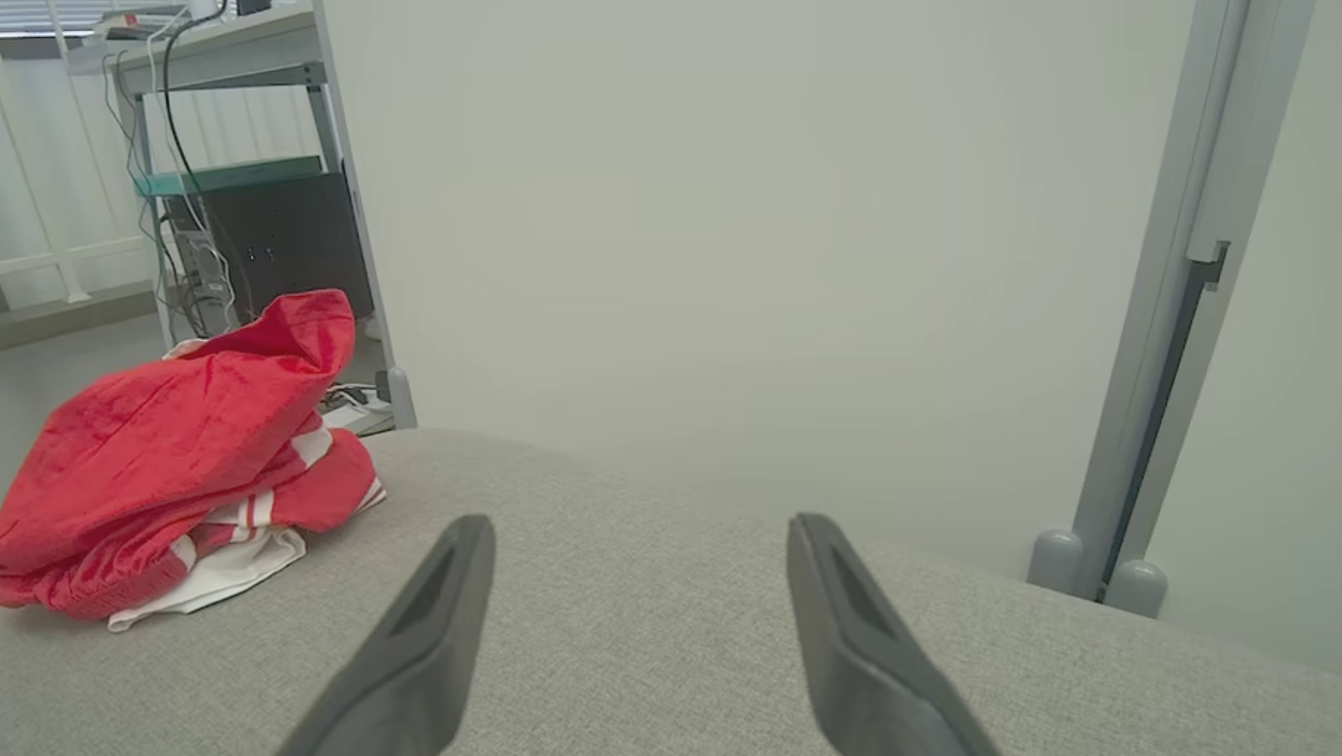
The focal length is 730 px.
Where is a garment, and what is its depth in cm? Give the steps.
Position in the image: (187, 456)
Edges: (131, 371), (207, 556)
Size in pixels = √((207 - 131)² + (556 - 371)²) = 200 px
True size ≈ 11.3 cm
Depth = focal length · true size / size in pixels = 730 · 11.3 / 200 = 41.2 cm
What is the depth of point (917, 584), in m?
0.39
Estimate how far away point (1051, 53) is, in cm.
52.3
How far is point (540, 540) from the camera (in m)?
0.44
